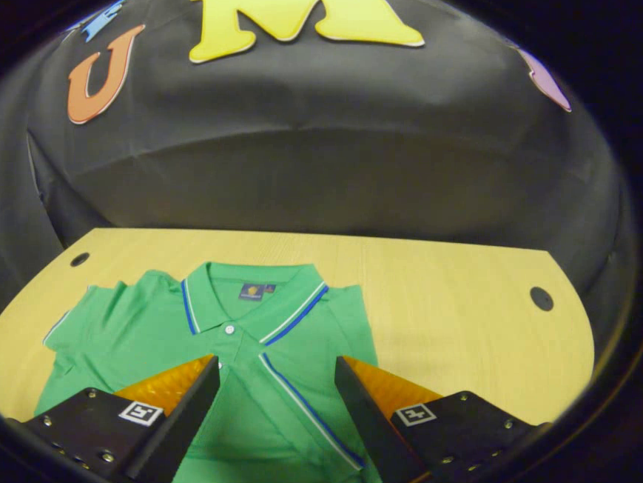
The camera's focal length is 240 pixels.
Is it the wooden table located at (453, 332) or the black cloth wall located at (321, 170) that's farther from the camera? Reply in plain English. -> The farther one is the black cloth wall.
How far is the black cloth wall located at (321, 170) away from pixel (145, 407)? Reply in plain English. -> 340 millimeters or so.
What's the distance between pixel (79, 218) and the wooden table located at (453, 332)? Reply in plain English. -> 869 millimeters
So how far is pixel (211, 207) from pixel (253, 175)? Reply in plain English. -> Approximately 106 millimeters.
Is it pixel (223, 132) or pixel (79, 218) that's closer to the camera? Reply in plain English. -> Pixel (223, 132), by the look of it.
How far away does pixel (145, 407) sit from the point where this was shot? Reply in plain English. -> Around 50 millimeters.
